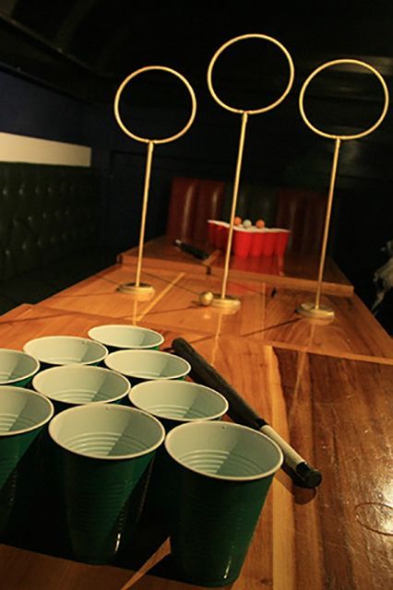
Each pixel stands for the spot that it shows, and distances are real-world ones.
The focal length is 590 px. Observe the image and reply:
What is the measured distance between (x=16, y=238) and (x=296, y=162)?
2.42m

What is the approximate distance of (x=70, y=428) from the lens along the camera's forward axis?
67 centimetres

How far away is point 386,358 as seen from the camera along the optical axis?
140 cm

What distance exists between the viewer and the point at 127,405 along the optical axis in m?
0.76

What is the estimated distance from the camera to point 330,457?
872 millimetres

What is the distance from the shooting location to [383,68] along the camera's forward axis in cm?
447

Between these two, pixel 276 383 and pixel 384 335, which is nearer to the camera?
pixel 276 383

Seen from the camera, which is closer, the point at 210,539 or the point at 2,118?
the point at 210,539

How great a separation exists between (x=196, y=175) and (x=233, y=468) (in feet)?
14.5

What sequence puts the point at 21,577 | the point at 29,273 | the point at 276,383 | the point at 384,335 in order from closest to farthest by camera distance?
the point at 21,577
the point at 276,383
the point at 384,335
the point at 29,273

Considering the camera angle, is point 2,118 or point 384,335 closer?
point 384,335

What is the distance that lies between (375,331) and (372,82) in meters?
3.42

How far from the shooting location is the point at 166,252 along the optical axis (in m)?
2.70

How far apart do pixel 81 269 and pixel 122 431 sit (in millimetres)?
3167

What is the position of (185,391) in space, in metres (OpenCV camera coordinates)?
(-0.01, 0.13, 0.79)

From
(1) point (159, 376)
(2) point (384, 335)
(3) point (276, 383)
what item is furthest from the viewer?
(2) point (384, 335)

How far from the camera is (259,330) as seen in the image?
1.55 meters

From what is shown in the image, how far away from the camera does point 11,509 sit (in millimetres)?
618

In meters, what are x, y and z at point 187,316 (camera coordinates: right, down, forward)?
(-0.02, 0.06, 1.62)

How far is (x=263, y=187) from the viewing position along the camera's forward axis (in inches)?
169

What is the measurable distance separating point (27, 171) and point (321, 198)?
2.07 m

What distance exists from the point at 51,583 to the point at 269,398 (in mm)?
564

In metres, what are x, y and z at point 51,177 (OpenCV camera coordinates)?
(-0.93, -0.75, 3.78)
